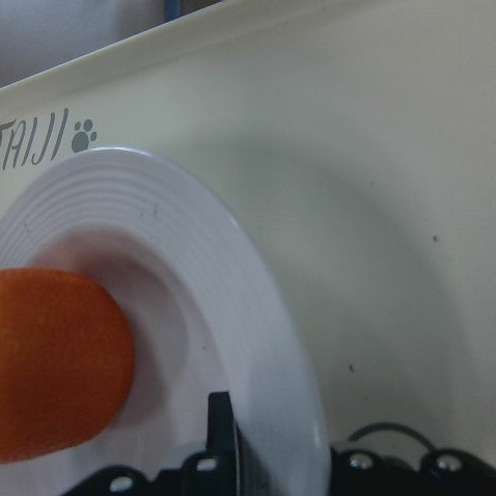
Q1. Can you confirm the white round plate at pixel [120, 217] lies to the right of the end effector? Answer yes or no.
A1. no

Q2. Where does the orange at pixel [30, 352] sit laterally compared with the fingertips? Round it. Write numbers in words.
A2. seven centimetres left

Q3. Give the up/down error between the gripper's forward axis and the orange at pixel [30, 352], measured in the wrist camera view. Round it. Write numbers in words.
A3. two centimetres up

